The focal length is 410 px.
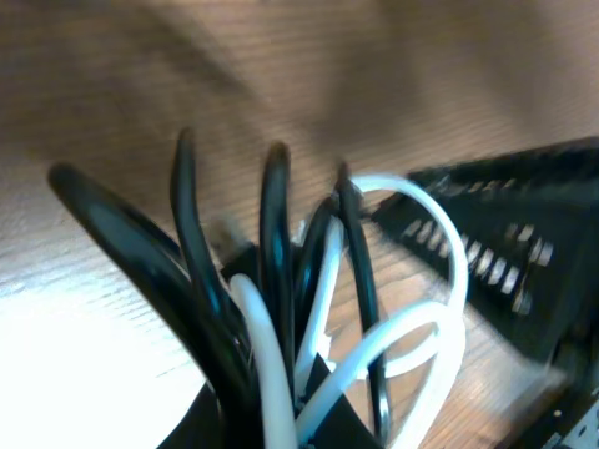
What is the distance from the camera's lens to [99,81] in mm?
154

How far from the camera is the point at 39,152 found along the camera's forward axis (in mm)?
144

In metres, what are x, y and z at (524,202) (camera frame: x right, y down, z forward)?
(0.066, -0.006, 0.124)

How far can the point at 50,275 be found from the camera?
151 millimetres

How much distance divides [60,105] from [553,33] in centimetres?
38.1

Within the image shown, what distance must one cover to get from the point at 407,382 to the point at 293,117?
19.7 centimetres

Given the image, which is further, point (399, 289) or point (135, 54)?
point (399, 289)

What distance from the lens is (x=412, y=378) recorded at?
288 millimetres

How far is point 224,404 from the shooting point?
0.213 ft

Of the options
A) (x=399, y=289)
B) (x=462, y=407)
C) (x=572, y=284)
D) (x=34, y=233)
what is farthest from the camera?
(x=462, y=407)

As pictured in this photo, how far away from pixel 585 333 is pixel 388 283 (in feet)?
0.458

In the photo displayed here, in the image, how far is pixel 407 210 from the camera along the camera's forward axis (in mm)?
163

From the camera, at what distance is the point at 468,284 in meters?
0.152

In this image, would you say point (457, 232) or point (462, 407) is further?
point (462, 407)

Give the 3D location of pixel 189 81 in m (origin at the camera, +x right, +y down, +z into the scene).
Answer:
(-0.049, -0.063, 0.175)

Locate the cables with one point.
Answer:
[301,311]

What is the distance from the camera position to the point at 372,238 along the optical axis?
0.824 feet

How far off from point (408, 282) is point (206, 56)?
18.8 centimetres
